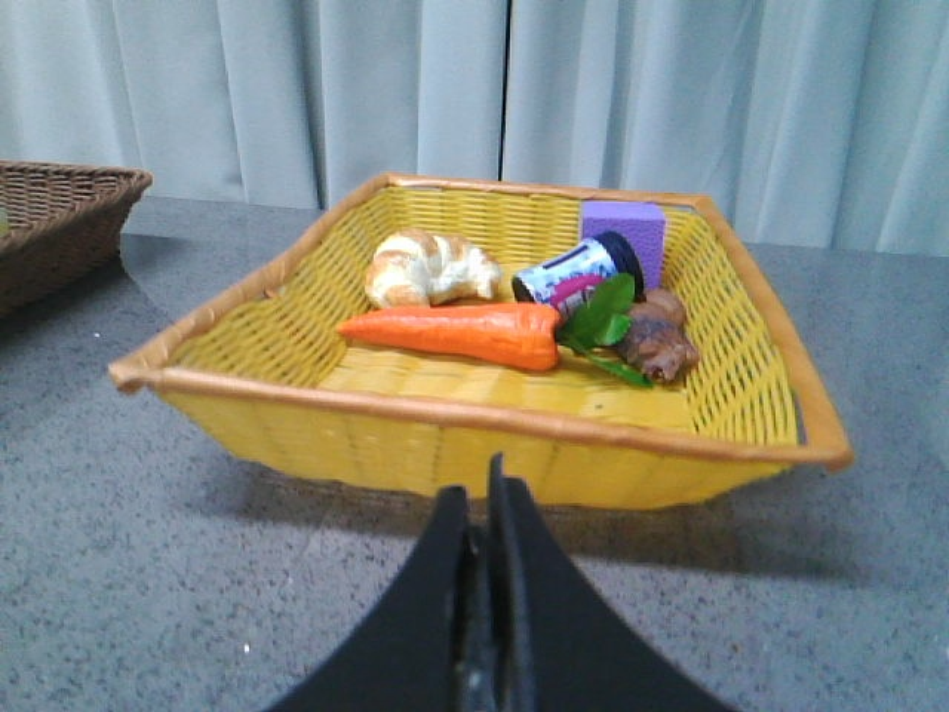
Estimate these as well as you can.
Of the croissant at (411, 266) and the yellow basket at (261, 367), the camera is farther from the croissant.
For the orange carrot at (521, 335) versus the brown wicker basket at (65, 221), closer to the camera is the orange carrot.
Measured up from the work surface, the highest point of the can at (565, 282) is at 6.9 cm.
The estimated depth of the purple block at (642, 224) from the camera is 52.0 cm.
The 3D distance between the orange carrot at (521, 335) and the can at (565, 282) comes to 6.2 cm.
